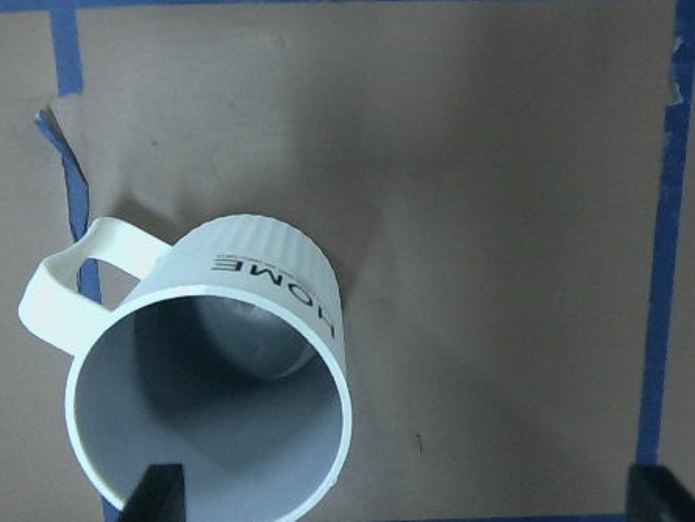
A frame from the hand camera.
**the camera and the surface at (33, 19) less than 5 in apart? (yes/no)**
No.

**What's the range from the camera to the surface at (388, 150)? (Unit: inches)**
That's 11.4 in.

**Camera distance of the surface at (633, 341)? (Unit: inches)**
Roughly 12.5 in from the viewpoint.

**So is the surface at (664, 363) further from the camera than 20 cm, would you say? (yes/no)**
Yes.

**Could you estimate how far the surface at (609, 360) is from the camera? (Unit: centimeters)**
Close to 32.0 cm.

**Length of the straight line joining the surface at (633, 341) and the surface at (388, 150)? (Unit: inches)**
Roughly 5.4 in.

